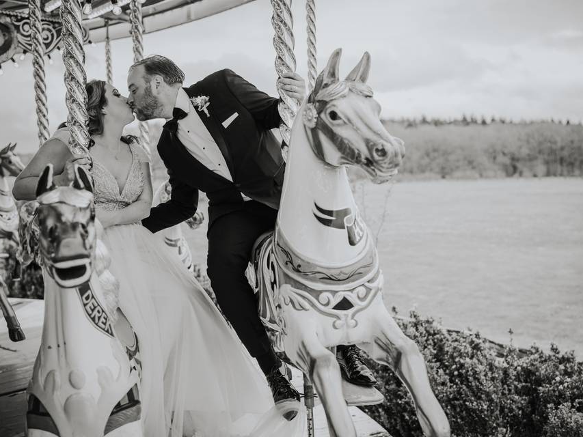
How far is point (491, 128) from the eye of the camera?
781 centimetres

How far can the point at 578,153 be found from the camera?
284 inches

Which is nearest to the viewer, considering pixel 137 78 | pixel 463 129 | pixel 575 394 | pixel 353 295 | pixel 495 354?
pixel 353 295

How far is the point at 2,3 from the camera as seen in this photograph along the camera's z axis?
4.34 metres

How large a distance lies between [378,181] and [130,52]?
984cm

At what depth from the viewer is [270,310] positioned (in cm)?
196

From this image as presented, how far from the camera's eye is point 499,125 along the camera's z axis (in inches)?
305

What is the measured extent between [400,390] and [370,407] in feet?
1.19

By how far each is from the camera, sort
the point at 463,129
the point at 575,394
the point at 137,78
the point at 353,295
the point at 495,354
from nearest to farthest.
the point at 353,295, the point at 137,78, the point at 575,394, the point at 495,354, the point at 463,129

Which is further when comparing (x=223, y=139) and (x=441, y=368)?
(x=441, y=368)

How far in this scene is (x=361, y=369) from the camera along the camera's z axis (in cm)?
191

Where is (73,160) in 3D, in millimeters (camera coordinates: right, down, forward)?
(-667, -179, 1650)

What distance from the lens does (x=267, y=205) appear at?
2.15 meters

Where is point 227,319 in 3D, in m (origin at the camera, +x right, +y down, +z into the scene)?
(-0.28, 0.44, 2.34)

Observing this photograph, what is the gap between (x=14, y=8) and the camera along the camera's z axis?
180 inches

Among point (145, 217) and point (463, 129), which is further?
point (463, 129)

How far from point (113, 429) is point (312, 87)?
128 centimetres

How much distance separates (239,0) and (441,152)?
17.6 ft

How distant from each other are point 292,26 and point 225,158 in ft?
1.77

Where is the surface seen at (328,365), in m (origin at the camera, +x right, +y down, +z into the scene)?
(0.11, 0.44, 1.63)

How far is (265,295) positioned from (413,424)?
2072 millimetres

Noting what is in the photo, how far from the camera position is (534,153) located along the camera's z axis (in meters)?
7.62

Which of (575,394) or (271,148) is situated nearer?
(271,148)
